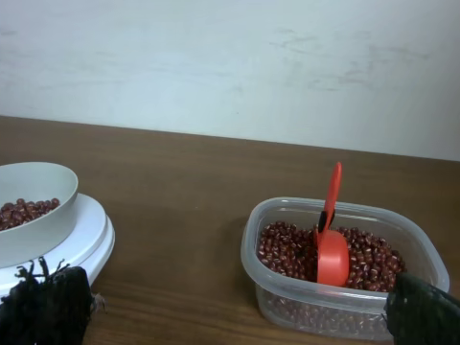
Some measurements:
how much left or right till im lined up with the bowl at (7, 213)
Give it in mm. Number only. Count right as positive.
-234

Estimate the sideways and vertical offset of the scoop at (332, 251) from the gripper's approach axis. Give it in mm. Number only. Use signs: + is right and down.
(75, 102)

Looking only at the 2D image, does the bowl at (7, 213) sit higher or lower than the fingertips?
Higher

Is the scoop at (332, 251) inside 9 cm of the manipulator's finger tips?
No

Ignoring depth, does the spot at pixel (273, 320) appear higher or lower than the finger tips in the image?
Lower

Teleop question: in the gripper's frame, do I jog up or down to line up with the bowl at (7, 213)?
down

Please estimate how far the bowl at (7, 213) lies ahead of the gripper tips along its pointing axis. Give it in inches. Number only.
7.3

